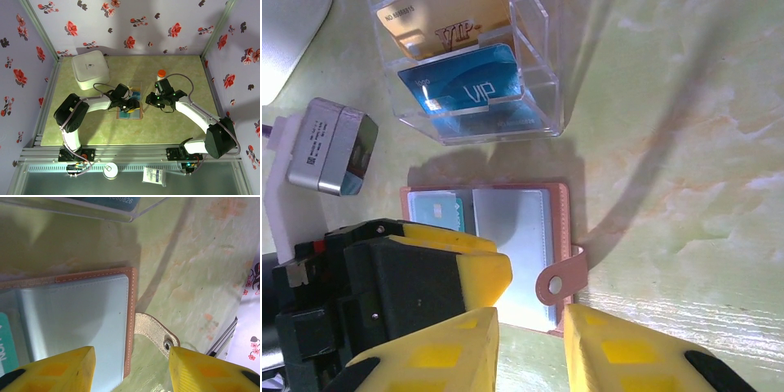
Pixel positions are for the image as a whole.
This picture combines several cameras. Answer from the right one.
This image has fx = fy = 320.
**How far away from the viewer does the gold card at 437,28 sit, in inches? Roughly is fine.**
7 inches.

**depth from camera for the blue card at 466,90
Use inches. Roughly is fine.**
8 inches.

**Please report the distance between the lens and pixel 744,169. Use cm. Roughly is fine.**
16 centimetres.

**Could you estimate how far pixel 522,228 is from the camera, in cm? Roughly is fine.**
21 centimetres.

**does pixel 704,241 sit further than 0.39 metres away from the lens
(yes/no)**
No.

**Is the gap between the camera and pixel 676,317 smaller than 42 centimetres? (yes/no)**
Yes.

